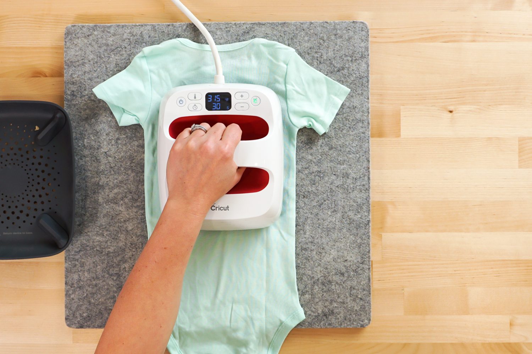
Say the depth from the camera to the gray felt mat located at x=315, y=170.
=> 664 millimetres.
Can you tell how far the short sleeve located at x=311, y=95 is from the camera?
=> 649 millimetres.
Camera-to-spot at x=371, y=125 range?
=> 686 millimetres.
